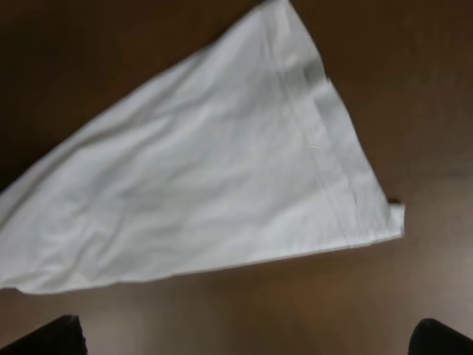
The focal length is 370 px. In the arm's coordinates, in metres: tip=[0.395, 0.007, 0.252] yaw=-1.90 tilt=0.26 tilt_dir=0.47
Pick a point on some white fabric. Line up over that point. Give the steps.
White fabric: pixel (213, 178)
Where the gripper would land: (300, 171)
Offset right in the picture ~ -0.084 m
Offset up in the picture ~ -0.010 m
Picture right, in the arm's axes = (cos(yaw), sin(yaw)) = (cos(-1.90), sin(-1.90)) = (-0.323, -0.946)
Picture up, in the arm's axes = (-sin(yaw), cos(yaw)) = (0.946, -0.323)
Move = offset right * picture right + offset up * picture up = -0.084 * (-0.323, -0.946) + (-0.010) * (0.946, -0.323) = (0.018, 0.083) m
New position = tip + move = (0.395, 0.007) + (0.018, 0.083) = (0.413, 0.090) m
Distance to move = sqrt(0.018**2 + 0.083**2) = 0.085 m
Already lined up (within 0.02 m)? 0.085 >= 0.02, so no
